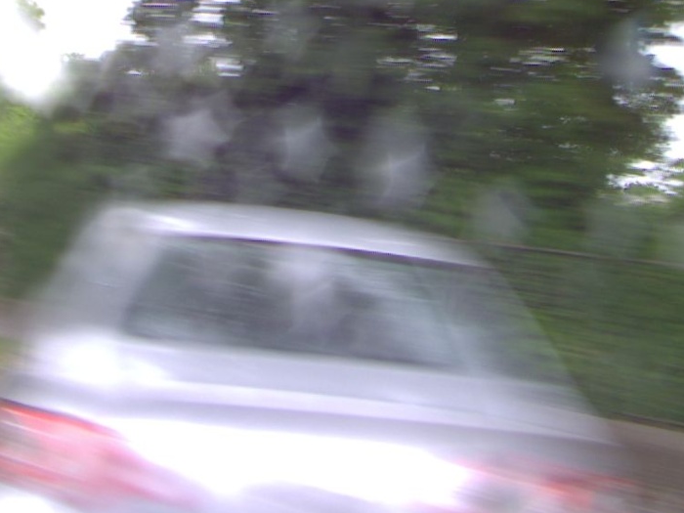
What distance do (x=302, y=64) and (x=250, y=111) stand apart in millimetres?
1435

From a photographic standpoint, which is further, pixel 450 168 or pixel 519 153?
pixel 450 168

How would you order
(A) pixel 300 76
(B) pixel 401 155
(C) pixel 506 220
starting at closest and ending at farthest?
(A) pixel 300 76
(B) pixel 401 155
(C) pixel 506 220

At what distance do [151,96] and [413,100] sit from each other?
327 centimetres

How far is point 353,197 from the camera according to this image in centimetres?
934

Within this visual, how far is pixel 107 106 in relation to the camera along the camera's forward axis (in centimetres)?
1087

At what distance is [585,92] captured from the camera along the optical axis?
8.28 metres

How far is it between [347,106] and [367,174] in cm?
66

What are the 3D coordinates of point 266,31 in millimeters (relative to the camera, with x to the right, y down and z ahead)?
(-768, -2154, 9555)

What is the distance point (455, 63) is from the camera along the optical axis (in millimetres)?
8775

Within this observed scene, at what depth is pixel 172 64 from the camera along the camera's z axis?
9414 mm

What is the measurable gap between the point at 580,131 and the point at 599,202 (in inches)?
24.0

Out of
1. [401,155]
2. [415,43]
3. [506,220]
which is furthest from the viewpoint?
[506,220]

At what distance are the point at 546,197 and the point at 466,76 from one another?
1.25 m

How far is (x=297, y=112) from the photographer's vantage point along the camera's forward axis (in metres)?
9.20

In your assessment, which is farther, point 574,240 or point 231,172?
point 231,172

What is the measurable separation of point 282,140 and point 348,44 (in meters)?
1.10

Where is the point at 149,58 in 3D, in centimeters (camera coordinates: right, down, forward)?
(-205, -204, 1010)

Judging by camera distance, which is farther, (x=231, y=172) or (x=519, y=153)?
(x=231, y=172)

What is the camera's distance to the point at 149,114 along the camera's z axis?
33.9 ft

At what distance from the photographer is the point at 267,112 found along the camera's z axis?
31.1 feet

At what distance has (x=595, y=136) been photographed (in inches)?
380

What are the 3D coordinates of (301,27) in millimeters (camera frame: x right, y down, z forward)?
(-379, -1962, 8571)
